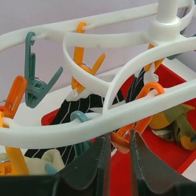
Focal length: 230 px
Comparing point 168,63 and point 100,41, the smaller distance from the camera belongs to point 100,41.
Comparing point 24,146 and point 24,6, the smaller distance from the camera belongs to point 24,146.
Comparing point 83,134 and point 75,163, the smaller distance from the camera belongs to point 75,163.
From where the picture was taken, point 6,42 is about 192 mm away.
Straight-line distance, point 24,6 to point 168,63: 583 mm.
